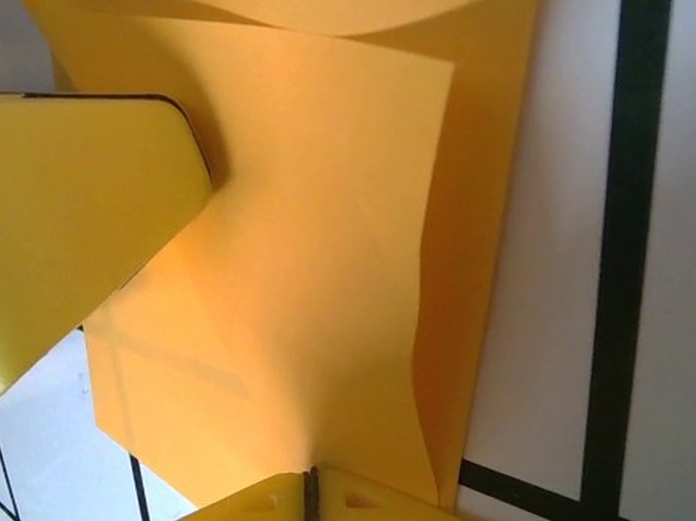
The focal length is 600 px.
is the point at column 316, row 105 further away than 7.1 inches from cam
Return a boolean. false
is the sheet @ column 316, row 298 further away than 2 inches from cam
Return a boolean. true
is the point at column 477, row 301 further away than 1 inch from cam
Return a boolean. true
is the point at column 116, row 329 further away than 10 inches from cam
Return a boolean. false
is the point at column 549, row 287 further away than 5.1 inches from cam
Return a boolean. false
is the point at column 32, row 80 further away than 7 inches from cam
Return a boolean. false
